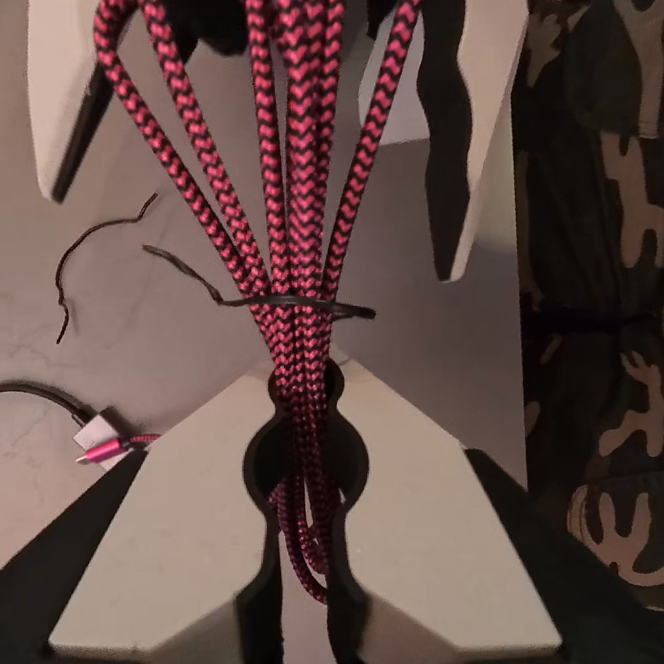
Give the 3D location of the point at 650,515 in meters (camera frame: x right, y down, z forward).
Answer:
(0.206, 0.124, 0.334)

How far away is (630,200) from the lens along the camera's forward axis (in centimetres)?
36.1

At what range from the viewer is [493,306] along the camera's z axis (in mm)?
289

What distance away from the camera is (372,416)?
0.10m

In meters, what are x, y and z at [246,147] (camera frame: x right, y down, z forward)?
(-0.043, -0.086, 0.269)

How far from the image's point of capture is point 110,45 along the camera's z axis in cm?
9.9

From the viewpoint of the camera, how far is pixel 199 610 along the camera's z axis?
6.2 cm

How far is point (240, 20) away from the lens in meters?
0.15

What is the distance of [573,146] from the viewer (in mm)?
365

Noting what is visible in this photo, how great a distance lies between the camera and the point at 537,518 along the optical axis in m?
0.08

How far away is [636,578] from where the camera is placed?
13.73 inches
